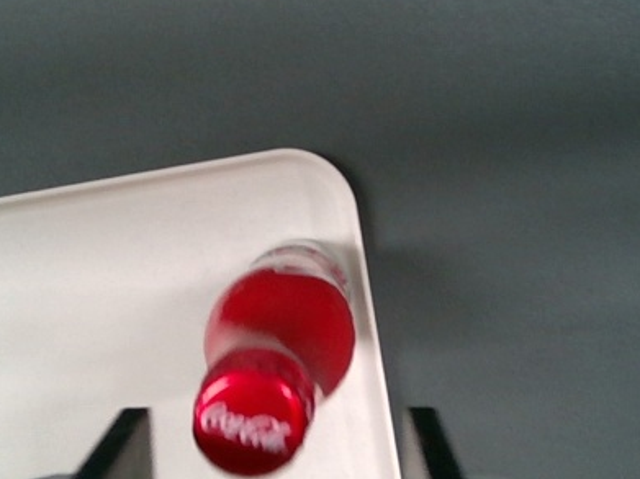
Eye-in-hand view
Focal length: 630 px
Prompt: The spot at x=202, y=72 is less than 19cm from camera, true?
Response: No.

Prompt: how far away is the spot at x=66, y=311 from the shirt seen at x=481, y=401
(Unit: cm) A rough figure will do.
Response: The camera can't see the shirt from here.

